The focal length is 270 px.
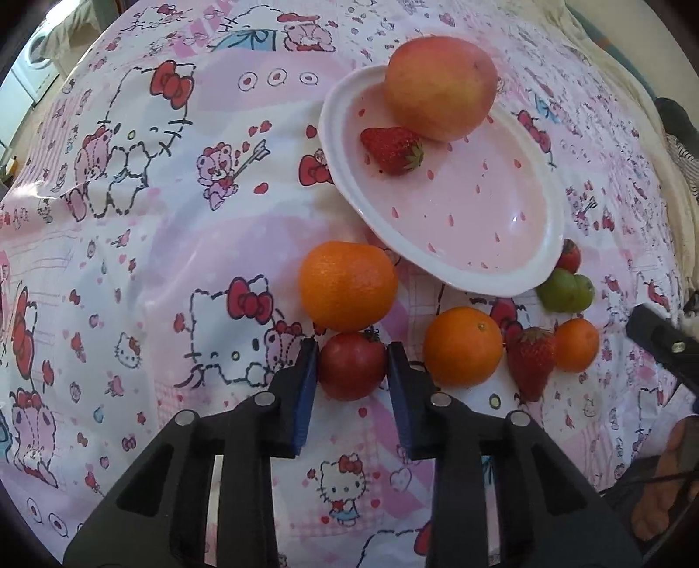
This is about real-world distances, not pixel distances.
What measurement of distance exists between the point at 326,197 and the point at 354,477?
0.475 feet

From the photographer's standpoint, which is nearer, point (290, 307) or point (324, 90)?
point (290, 307)

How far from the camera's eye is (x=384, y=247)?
14.5 centimetres

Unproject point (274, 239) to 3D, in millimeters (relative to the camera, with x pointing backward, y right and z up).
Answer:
(-128, -38, 20)

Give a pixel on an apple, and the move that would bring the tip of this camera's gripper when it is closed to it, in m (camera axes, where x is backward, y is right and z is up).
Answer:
(440, 88), offset (0.010, 0.052, 0.146)

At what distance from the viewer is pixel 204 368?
0.356 ft

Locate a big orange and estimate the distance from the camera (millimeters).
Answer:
[348,286], 105 millimeters

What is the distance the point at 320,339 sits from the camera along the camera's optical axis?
0.129m

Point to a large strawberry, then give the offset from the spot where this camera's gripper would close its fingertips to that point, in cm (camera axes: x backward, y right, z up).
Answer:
(531, 363), offset (0.5, 10.5, -1.3)

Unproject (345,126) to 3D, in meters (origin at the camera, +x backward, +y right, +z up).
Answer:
(-0.149, -0.004, 0.096)

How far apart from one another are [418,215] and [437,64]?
0.325 feet

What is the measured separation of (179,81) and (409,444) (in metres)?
0.240

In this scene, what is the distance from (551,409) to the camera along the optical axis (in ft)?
0.472

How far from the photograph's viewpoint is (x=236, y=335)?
11.6 cm

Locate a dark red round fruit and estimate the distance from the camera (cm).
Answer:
(352, 366), 10.6 cm

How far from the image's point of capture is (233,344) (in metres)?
0.115

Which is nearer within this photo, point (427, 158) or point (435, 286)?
point (435, 286)

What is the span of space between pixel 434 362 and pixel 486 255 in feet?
0.281

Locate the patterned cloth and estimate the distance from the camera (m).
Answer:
(175, 245), 0.117 m

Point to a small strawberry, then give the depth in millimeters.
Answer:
(393,150), 142 millimeters

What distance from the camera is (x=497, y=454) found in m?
0.061

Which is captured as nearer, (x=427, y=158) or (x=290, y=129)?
(x=290, y=129)

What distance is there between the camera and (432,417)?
0.072 metres
